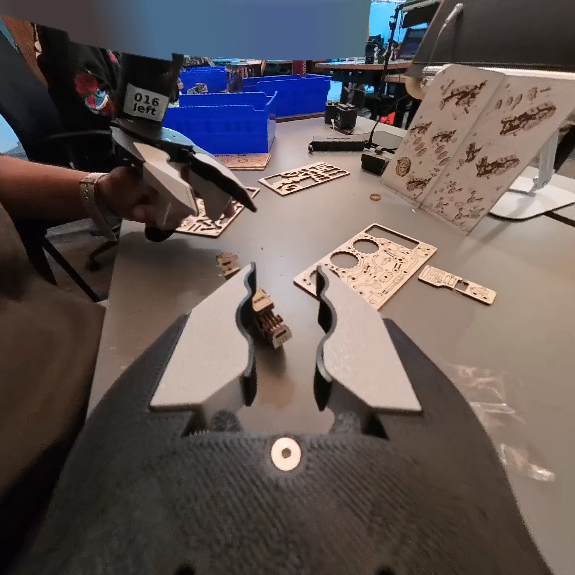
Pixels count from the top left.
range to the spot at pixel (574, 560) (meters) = 0.118
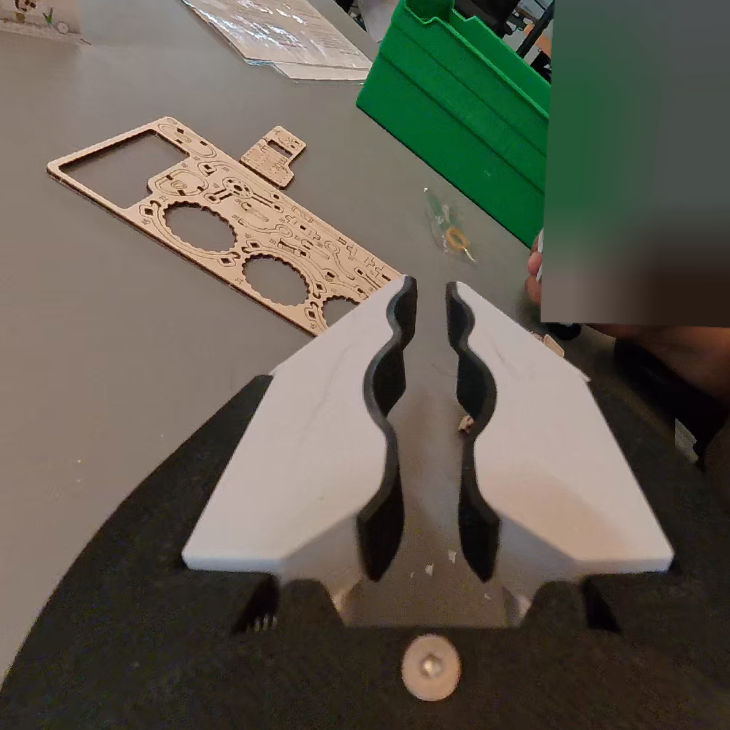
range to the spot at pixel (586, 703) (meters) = 0.047
